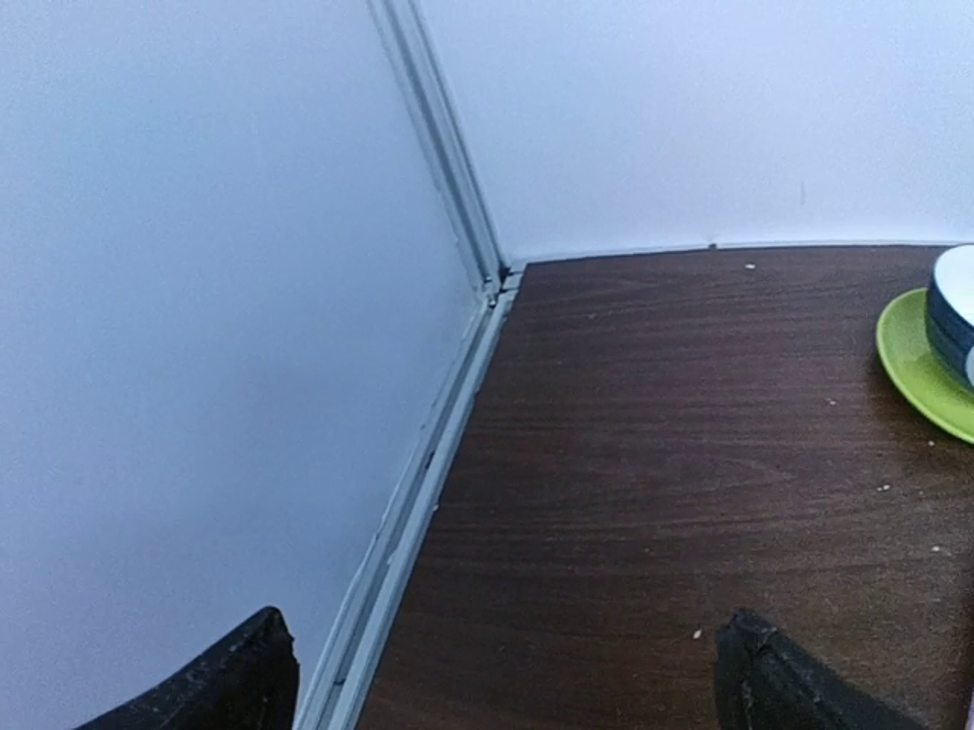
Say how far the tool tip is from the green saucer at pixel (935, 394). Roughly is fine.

29 centimetres

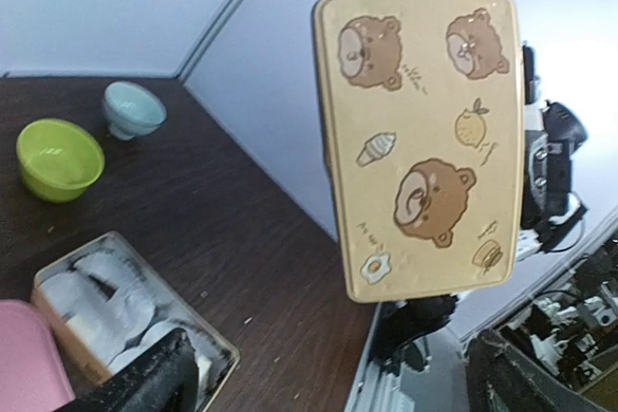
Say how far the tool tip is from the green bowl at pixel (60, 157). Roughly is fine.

45 centimetres

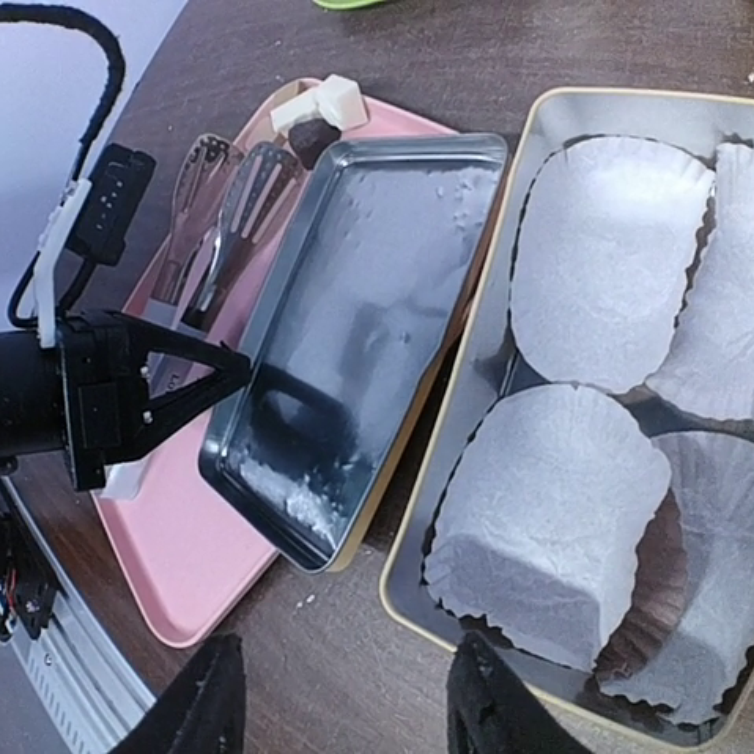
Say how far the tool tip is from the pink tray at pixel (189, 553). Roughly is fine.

21 centimetres

